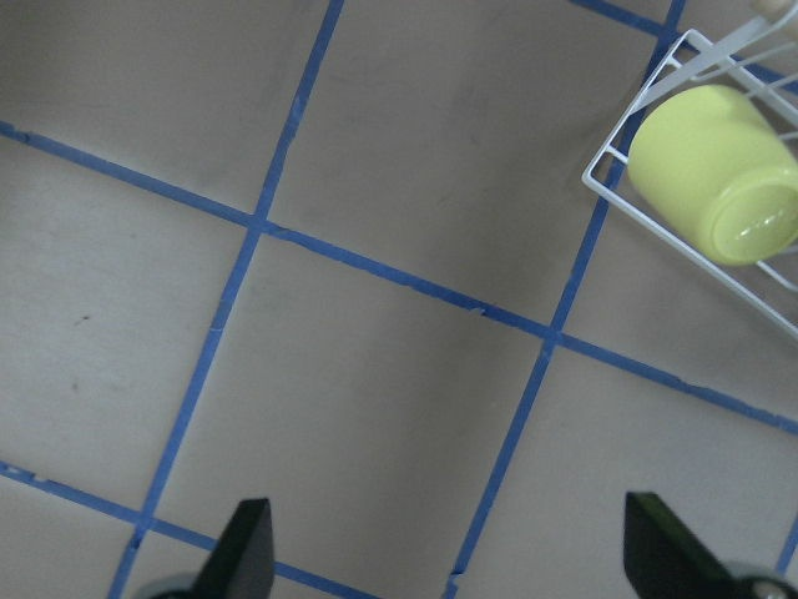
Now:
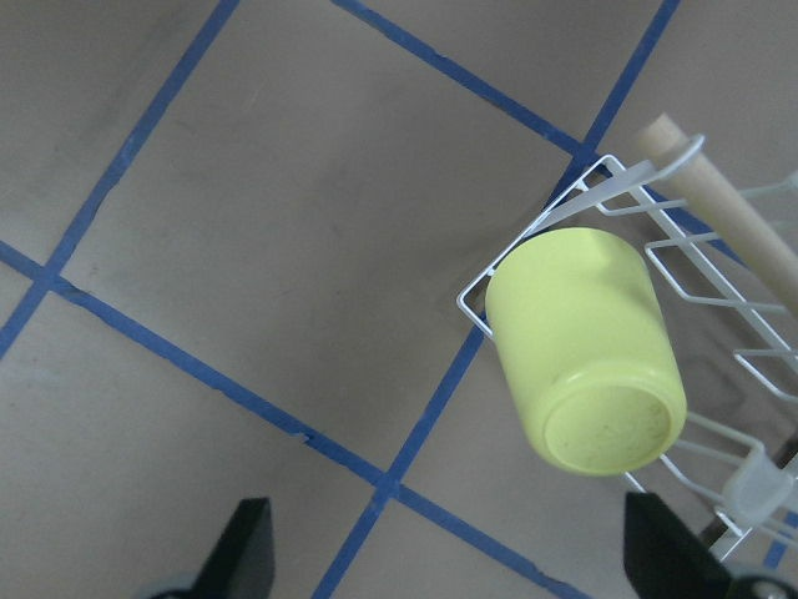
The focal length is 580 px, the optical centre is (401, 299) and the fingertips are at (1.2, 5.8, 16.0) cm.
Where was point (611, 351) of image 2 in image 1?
[754, 163]
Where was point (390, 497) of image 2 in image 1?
[556, 344]
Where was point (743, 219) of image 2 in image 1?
out of view
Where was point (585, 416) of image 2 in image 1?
[741, 215]
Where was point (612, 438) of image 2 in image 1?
[761, 229]
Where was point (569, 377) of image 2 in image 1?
[726, 189]
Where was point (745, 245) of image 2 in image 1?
out of view
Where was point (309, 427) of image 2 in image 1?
[483, 302]
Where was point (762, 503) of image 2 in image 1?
out of view
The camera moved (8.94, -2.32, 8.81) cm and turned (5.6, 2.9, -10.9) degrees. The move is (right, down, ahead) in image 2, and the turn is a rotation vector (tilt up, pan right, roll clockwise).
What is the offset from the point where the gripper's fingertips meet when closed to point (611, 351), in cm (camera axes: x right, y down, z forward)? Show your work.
Same point in image 1: (754, 163)
Lens distortion: small
Corrected for the turn = (754, 163) rotated by (-5.6, -2.9, 10.9) degrees = (724, 288)
Disparity in x = 724 - 611 = 113 px
Pixels from centre = 724 - 401 = 323 px
Depth = (focal length * move right - pixels from centre * move ahead) / disparity = (580 * 8.94 - 323 * 8.81) / 113 = (5185.2 - 2845.63) / 113 = 2339.57 / 113 = 20.7 cm
Right of the camera = (x - centre x) * depth / focal length = (611 - 401) * 20.7 / 580 = 7.5 cm
Down from the camera = (y - centre y) * depth / focal length = (351 - 299) * 20.7 / 580 = 1.9 cm
From the fingertips = (right, down, depth) - fingertips = (7.5, 1.9, 20.7) - (1.2, 5.8, 16.0) = (6.3, -3.9, 4.7) cm
Would the fingertips close on that exact spot? no
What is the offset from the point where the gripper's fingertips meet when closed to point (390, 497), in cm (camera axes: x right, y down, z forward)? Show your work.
Same point in image 1: (556, 344)
Lens distortion: small
Corrected for the turn = (556, 344) rotated by (-5.6, -2.9, 10.9) degrees = (510, 426)
Disparity in x = 510 - 390 = 120 px
Pixels from centre = 510 - 401 = 109 px
Depth = (focal length * move right - pixels from centre * move ahead) / disparity = (580 * 8.94 - 109 * 8.81) / 120 = (5185.2 - 960.29) / 120 = 4224.91 / 120 = 35.2 cm
Right of the camera = (x - centre x) * depth / focal length = (390 - 401) * 35.2 / 580 = -0.7 cm
Down from the camera = (y - centre y) * depth / focal length = (497 - 299) * 35.2 / 580 = 12.0 cm
From the fingertips = (right, down, depth) - fingertips = (-0.7, 12.0, 35.2) - (1.2, 5.8, 16.0) = (-1.9, 6.2, 19.2) cm
Would the fingertips close on that exact spot? no
